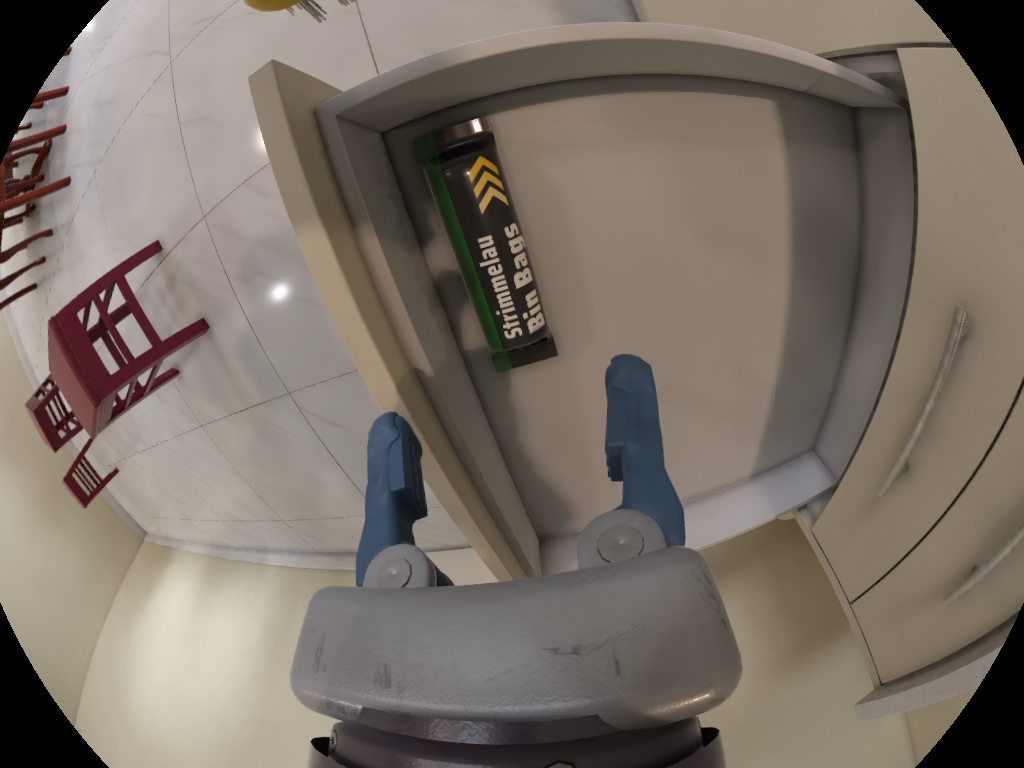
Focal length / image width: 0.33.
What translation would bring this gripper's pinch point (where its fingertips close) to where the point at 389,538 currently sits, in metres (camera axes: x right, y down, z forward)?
(-0.030, 0.031, -0.046)

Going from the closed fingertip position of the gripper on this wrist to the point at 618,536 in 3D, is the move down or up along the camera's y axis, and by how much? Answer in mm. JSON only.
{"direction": "down", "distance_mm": 22}

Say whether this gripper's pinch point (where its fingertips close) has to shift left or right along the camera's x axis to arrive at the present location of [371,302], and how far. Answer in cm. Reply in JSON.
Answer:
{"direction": "left", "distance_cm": 7.5}

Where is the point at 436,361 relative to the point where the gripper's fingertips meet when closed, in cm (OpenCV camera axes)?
(-4.9, -2.4, 10.0)

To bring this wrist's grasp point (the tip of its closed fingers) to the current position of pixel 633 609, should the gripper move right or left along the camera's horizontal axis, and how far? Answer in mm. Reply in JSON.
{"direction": "right", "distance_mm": 18}

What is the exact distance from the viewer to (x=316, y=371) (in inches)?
32.88

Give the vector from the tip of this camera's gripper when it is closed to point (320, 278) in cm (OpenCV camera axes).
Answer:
(-9.4, -6.2, 2.2)

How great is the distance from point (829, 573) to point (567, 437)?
0.47 m

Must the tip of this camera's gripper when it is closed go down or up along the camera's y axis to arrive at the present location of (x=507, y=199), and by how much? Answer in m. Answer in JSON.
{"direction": "up", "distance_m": 0.123}

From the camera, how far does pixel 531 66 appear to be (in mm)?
136

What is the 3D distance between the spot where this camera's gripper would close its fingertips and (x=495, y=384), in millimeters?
187

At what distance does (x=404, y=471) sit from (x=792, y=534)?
4.749ft

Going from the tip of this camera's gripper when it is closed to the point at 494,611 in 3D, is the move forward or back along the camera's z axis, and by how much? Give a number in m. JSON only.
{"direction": "back", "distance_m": 0.082}

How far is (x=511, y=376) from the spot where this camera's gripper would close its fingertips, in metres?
0.18

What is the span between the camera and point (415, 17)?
0.38 meters

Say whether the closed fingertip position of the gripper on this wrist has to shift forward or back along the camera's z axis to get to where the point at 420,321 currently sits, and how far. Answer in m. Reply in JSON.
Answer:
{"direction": "forward", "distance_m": 0.085}

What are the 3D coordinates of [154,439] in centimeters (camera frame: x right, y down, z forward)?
(-184.0, 28.6, 99.9)

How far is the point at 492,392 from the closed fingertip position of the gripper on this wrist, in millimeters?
192

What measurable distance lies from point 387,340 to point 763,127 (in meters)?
0.35

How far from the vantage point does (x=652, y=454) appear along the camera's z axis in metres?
0.08
